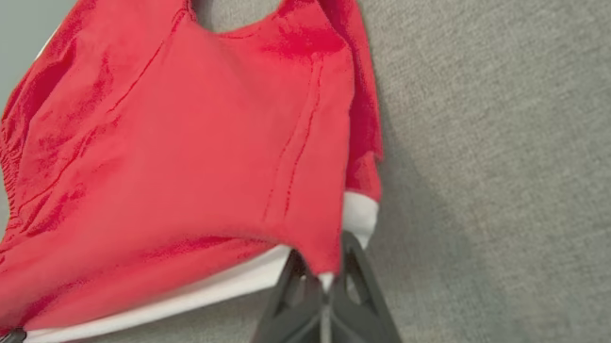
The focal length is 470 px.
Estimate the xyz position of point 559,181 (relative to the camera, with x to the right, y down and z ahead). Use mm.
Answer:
(68, 3, 123)

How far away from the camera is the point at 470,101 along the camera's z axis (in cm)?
14.4

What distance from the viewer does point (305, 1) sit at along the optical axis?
0.616 feet

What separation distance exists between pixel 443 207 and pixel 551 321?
0.043 meters

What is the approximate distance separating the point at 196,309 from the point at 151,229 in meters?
0.043

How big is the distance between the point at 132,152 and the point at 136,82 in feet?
0.154

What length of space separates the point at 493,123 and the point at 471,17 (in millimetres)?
38

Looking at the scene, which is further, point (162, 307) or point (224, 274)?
point (162, 307)

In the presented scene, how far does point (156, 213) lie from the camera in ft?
0.709

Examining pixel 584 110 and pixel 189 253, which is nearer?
pixel 584 110

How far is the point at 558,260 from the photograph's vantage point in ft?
0.391

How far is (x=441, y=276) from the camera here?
0.137m

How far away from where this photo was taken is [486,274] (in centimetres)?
12.9

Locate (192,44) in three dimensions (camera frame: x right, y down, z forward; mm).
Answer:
(-57, -63, 238)

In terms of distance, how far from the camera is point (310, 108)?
0.559 feet

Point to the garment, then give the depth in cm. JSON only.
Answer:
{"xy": [178, 155], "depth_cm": 21.7}

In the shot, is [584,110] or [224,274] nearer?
[584,110]

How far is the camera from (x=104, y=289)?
0.790ft
